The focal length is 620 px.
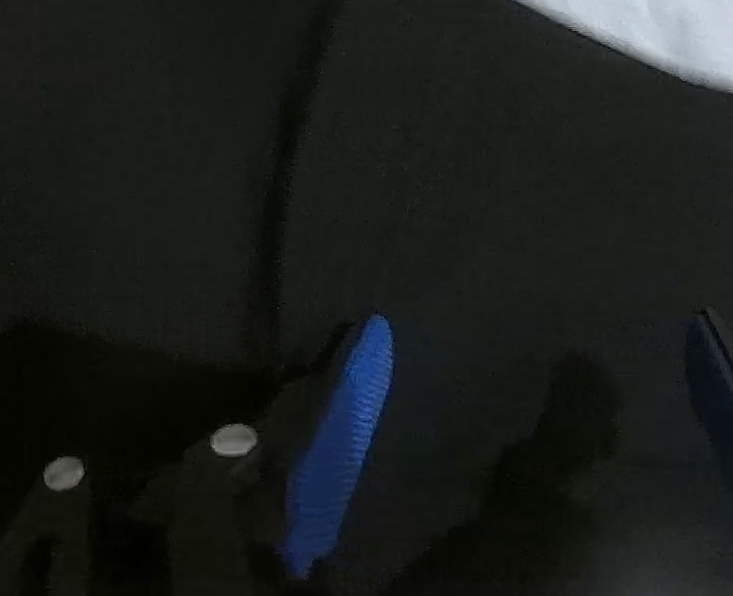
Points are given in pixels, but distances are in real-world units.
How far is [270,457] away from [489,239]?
9.9 centimetres

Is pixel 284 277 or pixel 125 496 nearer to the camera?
pixel 125 496

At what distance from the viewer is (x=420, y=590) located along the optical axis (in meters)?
0.147

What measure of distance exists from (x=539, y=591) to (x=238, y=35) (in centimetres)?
17.5

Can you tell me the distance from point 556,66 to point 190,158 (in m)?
0.113

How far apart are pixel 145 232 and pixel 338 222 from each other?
0.054 metres

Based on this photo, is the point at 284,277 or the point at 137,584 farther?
the point at 284,277

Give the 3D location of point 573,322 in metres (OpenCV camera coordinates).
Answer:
(0.056, 0.008, 0.161)

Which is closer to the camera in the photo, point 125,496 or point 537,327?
point 125,496

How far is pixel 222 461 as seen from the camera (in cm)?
8.4

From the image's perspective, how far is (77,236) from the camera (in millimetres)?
158

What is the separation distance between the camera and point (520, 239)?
16.4 cm

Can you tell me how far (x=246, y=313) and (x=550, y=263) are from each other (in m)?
0.083

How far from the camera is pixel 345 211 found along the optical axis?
162mm

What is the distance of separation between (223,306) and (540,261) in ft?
0.282

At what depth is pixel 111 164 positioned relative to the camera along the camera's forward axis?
16.2 centimetres

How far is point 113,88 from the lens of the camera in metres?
0.162

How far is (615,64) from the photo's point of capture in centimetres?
17.5

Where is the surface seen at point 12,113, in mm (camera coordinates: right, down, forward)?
(-109, -46, 155)

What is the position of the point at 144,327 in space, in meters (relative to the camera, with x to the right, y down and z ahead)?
(-0.059, 0.010, 0.155)

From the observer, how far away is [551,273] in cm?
16.3
